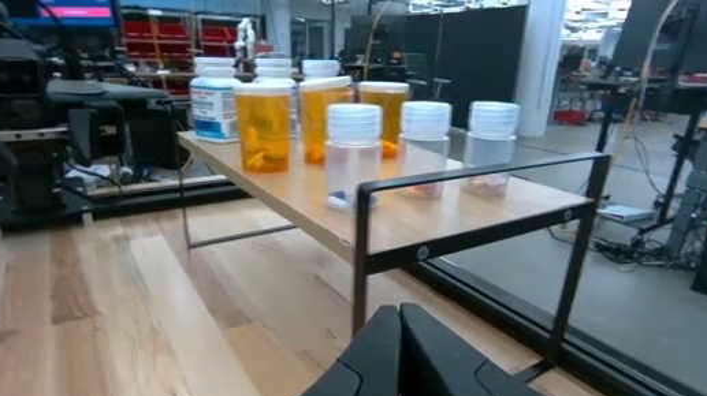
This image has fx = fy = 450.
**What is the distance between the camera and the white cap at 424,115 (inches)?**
11.5

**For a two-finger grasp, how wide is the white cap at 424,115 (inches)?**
1.3

